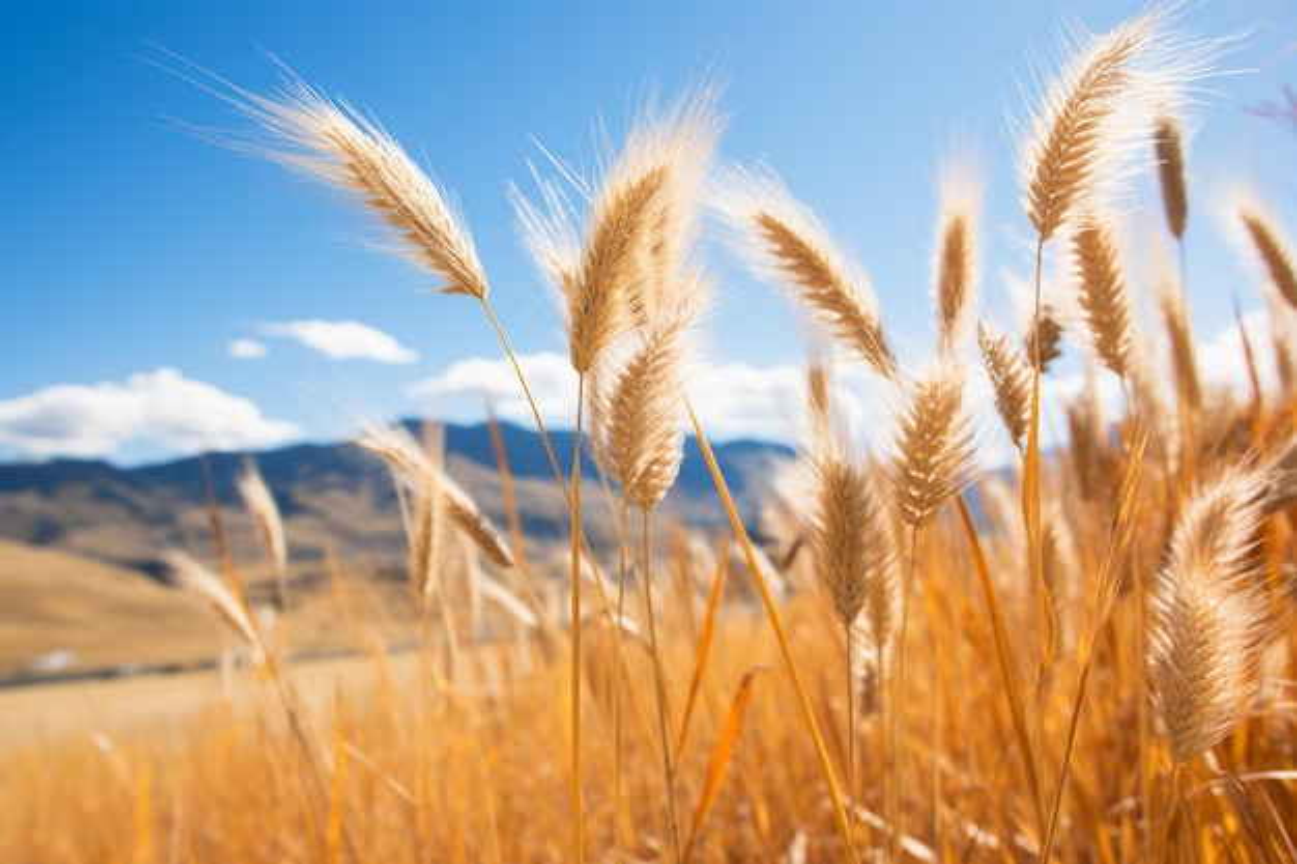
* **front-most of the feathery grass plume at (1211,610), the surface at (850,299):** The feathery grass plume at (1211,610).
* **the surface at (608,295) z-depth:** 30.7 centimeters.
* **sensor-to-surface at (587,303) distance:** 30.7 centimeters.
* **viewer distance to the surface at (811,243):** 38.1 centimeters.
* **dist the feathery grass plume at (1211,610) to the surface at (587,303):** 19.6 centimeters.
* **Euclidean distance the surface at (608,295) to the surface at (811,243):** 10.7 centimeters.
